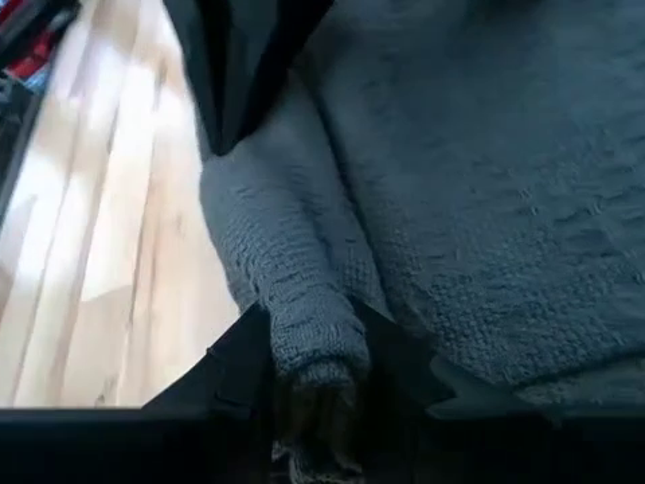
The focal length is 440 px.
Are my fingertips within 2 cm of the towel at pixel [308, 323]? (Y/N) N
